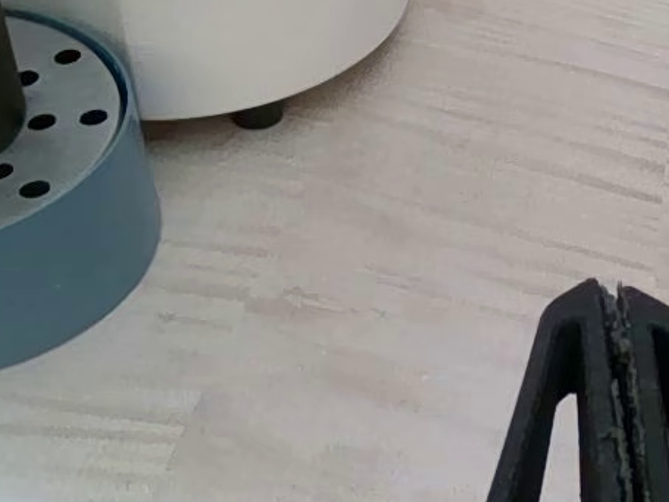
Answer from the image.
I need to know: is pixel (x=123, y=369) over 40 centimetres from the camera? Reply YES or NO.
NO
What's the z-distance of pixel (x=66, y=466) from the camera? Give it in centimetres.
26.8 centimetres
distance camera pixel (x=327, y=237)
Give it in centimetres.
32.9 centimetres
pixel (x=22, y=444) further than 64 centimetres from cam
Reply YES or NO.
NO
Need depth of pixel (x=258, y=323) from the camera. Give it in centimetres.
30.2 centimetres
